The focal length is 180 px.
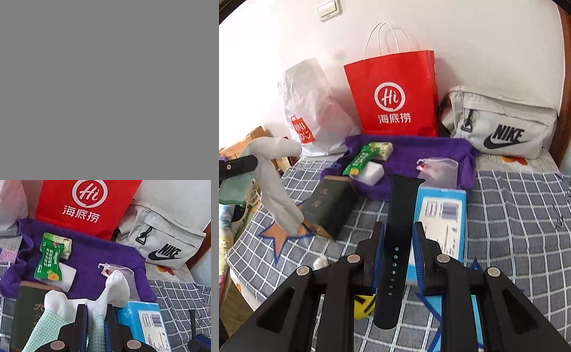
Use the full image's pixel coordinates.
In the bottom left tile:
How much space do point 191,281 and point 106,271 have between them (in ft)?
1.333

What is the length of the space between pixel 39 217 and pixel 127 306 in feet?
1.027

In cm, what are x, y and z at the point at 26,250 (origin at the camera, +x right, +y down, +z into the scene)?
(-16.4, -3.1, 35.2)

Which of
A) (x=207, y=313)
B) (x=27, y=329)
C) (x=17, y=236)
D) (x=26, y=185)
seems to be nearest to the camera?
(x=27, y=329)

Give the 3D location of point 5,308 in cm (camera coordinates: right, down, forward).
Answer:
(-18.2, 7.8, 29.0)

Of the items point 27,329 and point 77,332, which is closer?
point 77,332

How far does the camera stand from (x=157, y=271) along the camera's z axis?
59.9cm

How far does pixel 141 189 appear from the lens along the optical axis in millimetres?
556

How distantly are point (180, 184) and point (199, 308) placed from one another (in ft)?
1.457

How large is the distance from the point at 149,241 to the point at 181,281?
0.214m

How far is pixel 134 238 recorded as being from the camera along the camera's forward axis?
0.546 m

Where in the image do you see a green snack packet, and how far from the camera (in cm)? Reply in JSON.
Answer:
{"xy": [49, 261], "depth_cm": 36.6}

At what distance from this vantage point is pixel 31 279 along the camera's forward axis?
344mm

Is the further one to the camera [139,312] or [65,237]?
[65,237]

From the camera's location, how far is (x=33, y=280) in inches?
13.49

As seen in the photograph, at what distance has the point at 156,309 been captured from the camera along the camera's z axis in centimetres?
38.4

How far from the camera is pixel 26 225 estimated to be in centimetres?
39.7

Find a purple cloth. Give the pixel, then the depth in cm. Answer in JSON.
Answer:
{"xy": [94, 263], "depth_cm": 47.6}

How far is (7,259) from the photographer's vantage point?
14.38 inches

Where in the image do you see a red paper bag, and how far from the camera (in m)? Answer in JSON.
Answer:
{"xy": [93, 188], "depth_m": 0.401}
